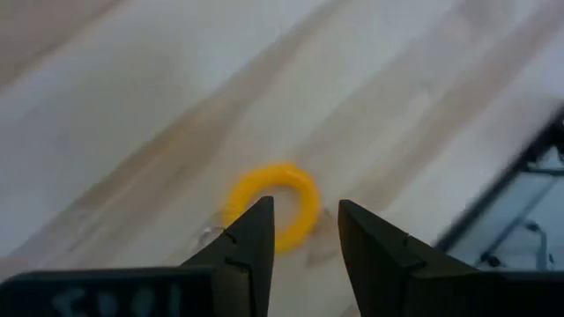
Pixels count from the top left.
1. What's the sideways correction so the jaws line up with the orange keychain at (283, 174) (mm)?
Left: 11 mm
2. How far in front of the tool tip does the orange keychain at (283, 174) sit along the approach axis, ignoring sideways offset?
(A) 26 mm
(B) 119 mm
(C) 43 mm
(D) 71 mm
C
